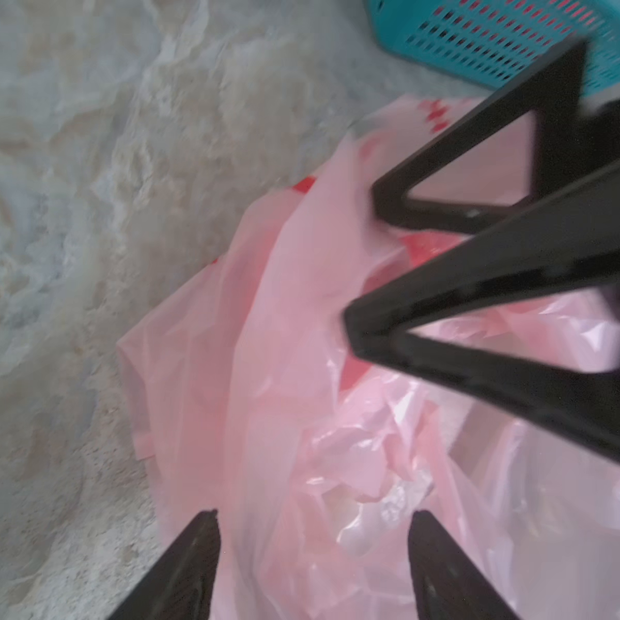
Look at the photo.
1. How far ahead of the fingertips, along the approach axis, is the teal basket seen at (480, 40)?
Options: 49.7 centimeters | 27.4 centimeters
27.4 centimeters
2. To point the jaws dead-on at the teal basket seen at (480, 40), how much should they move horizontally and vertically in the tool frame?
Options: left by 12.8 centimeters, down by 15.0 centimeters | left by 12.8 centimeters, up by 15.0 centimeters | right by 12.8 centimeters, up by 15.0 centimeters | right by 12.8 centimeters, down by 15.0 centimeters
right by 12.8 centimeters, up by 15.0 centimeters
